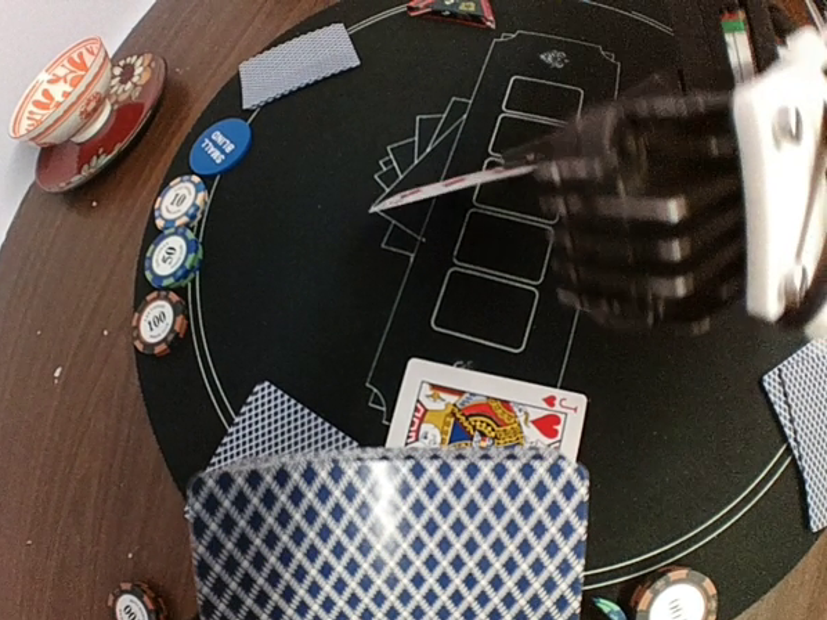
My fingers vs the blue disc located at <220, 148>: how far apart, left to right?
4.9 inches left.
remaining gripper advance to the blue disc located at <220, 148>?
About 9.7 inches.
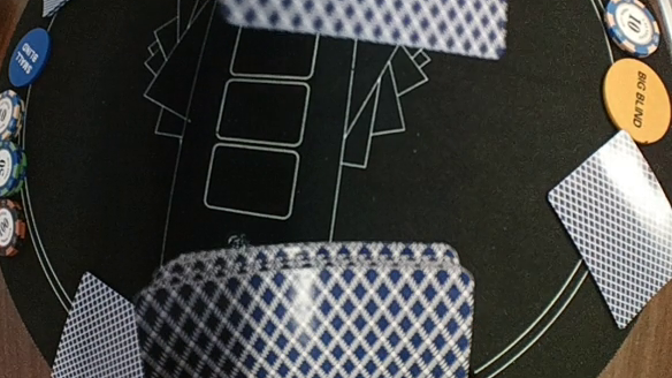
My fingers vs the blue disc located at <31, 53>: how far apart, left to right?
8.6 inches left.
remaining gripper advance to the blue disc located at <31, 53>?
About 7.1 inches.
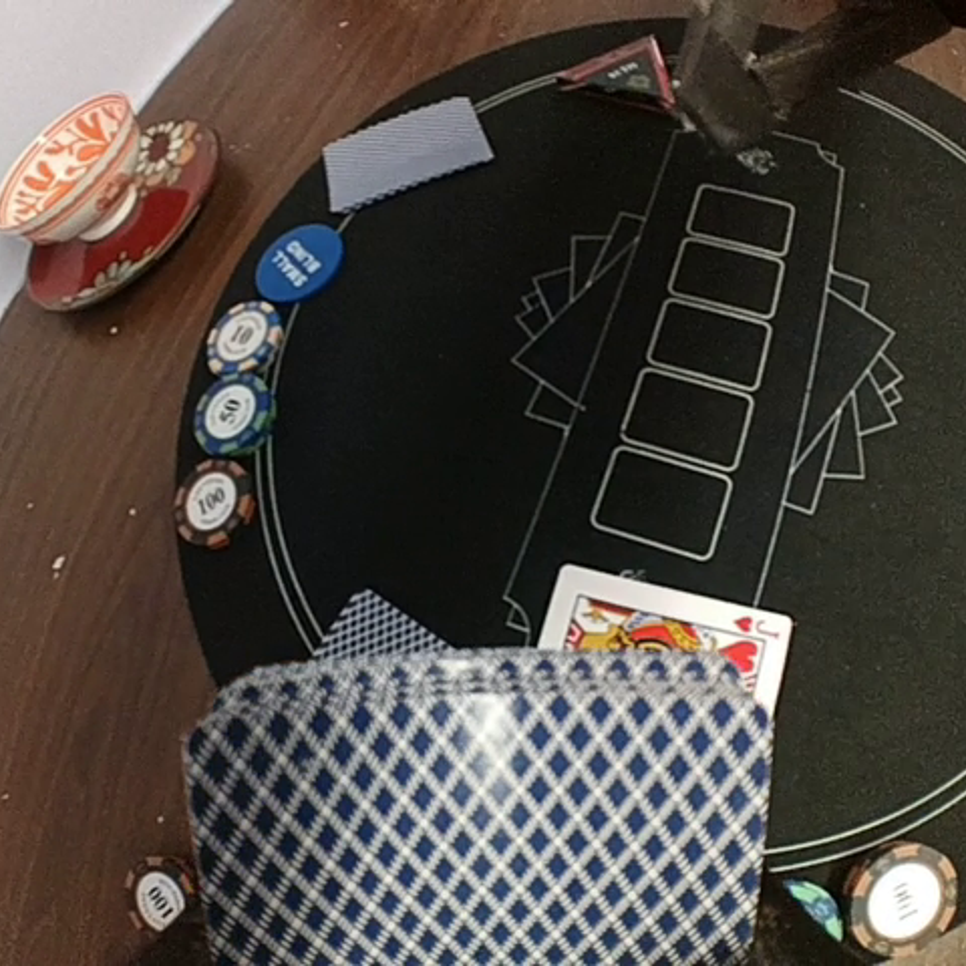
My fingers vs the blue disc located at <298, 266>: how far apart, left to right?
3.9 inches left.
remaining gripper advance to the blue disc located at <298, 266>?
About 10.6 inches.
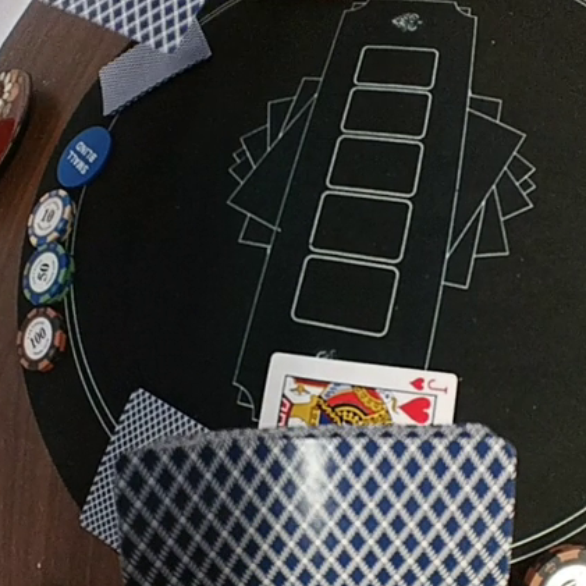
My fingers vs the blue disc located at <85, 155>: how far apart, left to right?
6.5 inches left.
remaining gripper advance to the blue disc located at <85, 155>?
About 9.3 inches.
